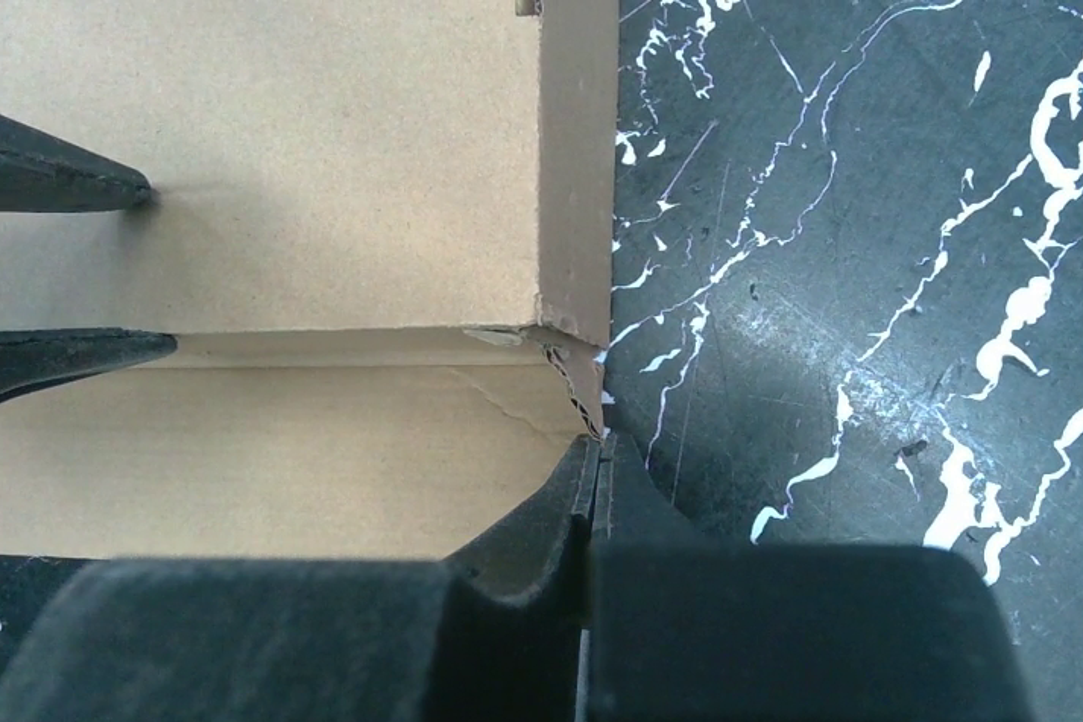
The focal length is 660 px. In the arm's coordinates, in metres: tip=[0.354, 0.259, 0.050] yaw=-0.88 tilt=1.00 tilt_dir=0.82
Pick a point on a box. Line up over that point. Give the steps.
Box: pixel (368, 140)
Going straight down, the gripper lands at: (629, 448)
Offset right in the picture ≈ -0.039 m
Offset up in the picture ≈ 0.062 m
Picture right, in the arm's axes = (cos(yaw), sin(yaw)) = (cos(-0.88), sin(-0.88)) = (0.637, -0.771)
Picture up, in the arm's axes = (-sin(yaw), cos(yaw)) = (0.771, 0.637)
Move = offset right × picture right + offset up × picture up = -0.039 × (0.637, -0.771) + 0.062 × (0.771, 0.637) = (0.023, 0.070) m
Goal = tip + move = (0.354, 0.259) + (0.023, 0.070) = (0.377, 0.329) m
Length of the move = √(0.023² + 0.070²) = 0.074 m
Lined up to begin with (within 0.02 m)? 0.074 ≥ 0.02, so no
